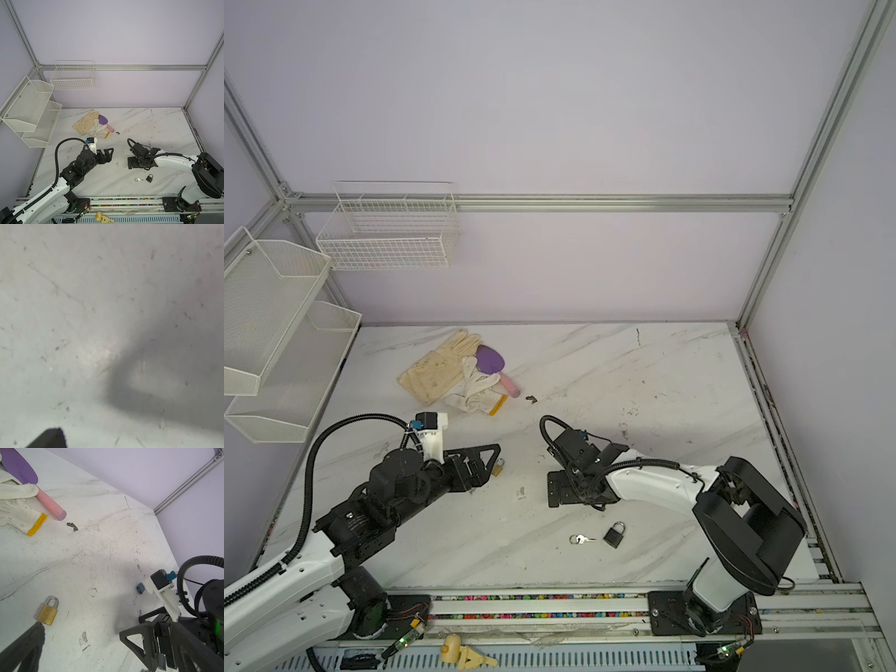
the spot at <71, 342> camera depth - 4.9 inches
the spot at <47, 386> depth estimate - 5.4 inches
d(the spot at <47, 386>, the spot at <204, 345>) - 2.8 inches
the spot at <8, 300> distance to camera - 5.2 inches
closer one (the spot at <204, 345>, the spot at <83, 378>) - the spot at <204, 345>
